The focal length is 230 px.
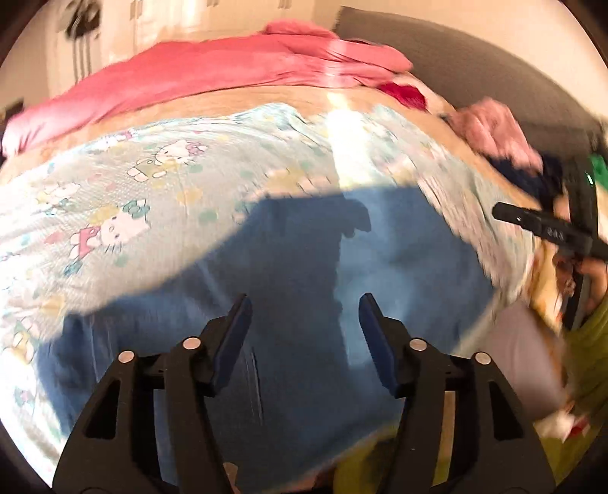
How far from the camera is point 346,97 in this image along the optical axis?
2.335 ft

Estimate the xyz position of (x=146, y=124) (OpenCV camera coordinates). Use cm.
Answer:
(-33.8, -25.3, 37.1)

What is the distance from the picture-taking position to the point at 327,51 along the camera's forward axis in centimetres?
80.9

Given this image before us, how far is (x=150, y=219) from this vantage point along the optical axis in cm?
22.6

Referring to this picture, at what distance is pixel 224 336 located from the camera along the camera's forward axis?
0.079 meters

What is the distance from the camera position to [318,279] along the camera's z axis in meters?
0.197

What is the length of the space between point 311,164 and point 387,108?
45.0 cm

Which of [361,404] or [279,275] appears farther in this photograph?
[279,275]

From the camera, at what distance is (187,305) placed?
0.160 metres

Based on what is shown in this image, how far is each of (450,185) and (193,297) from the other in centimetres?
45.7

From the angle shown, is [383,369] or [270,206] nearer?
[383,369]

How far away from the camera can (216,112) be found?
1.438 feet

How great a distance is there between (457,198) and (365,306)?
1.222ft

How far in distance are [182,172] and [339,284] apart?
0.834 feet

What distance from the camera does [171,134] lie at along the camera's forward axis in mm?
343

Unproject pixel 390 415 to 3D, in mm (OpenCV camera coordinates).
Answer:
(68, 136, 137)

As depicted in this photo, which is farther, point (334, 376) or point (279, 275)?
point (279, 275)

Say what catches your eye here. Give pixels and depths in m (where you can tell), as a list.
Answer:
- cartoon-cat bedsheet [152, 197]: 0.248 m
- fuzzy pink garment [494, 133]
